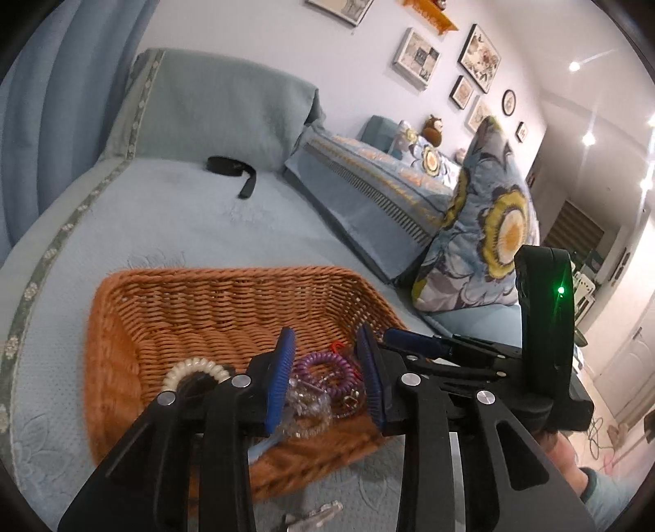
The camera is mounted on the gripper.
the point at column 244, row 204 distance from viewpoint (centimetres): 56.4
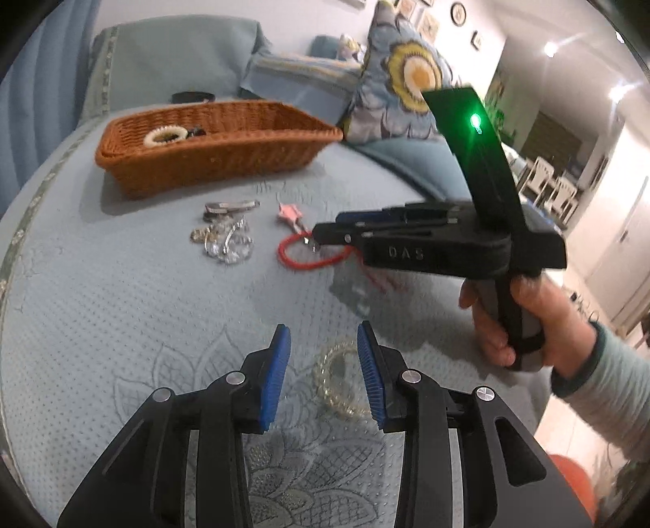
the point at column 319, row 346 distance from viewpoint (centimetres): 14.9
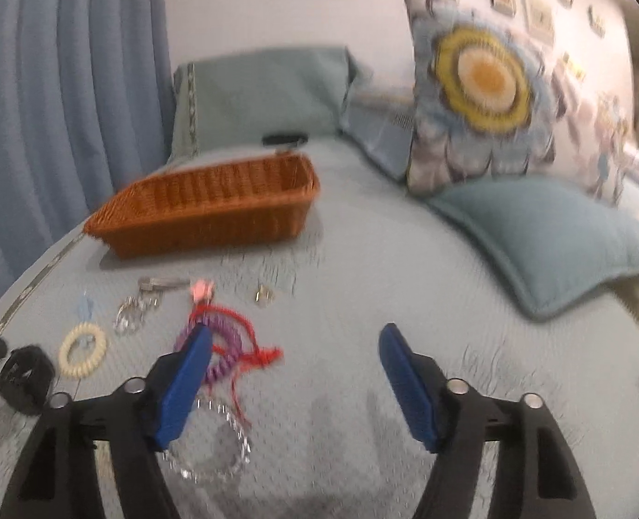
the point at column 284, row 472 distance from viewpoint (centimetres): 12.1
